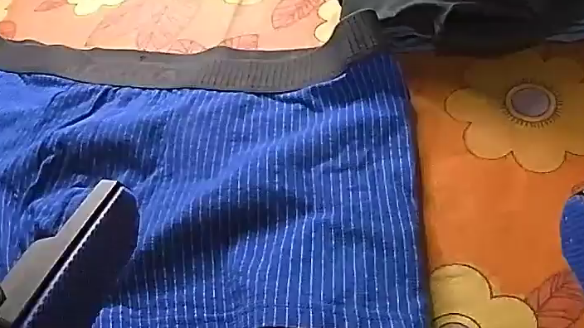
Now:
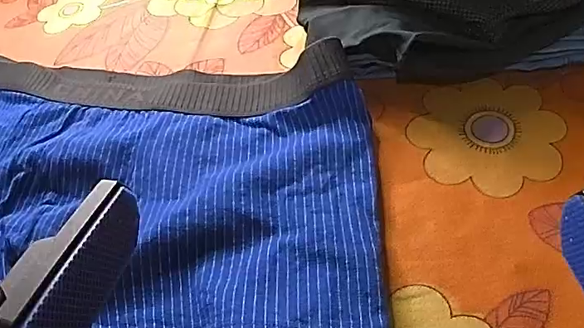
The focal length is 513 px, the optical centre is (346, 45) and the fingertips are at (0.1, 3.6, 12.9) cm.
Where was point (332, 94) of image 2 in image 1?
[368, 67]
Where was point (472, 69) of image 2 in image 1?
[512, 41]
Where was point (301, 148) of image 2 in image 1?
[337, 124]
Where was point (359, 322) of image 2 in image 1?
[396, 304]
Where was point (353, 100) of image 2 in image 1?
[390, 74]
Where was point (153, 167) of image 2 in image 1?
[186, 145]
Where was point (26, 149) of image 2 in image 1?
[56, 131]
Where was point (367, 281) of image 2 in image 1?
[405, 261]
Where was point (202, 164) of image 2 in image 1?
[236, 141]
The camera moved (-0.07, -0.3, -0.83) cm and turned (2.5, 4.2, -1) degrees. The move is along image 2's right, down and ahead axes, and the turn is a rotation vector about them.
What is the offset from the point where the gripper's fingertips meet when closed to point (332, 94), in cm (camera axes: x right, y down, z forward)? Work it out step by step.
Same point in image 1: (368, 67)
Lens distortion: small
Corrected for the turn = (368, 67) rotated by (-2.5, -4.2, 1) degrees = (330, 90)
Disparity in y = 90 - 94 = -4 px, too small to triangulate
Depth ≈ 30.3 cm
Right of the camera = (x - centre x) * depth / focal length = (332 - 346) * 30.3 / 513 = -0.8 cm
Down from the camera = (y - centre y) * depth / focal length = (94 - 45) * 30.3 / 513 = 2.9 cm
Offset = (right, down, depth) - fingertips = (-0.8, 2.9, 30.3) - (0.1, 3.6, 12.9) = (-0.9, -0.7, 17.4) cm
Would the fingertips close on that exact spot? no
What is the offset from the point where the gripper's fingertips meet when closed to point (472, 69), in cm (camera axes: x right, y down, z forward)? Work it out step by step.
Same point in image 1: (512, 41)
Lens distortion: small
Corrected for the turn = (512, 41) rotated by (-2.5, -4.2, 1) degrees = (471, 66)
Disparity in y = 66 - 69 = -3 px, too small to triangulate
Depth ≈ 33.1 cm
Right of the camera ≈ 8.3 cm
Down from the camera ≈ 1.6 cm
Offset = (right, down, depth) - fingertips = (8.3, 1.6, 33.1) - (0.1, 3.6, 12.9) = (8.2, -2.0, 20.2) cm
Would the fingertips close on that exact spot? no
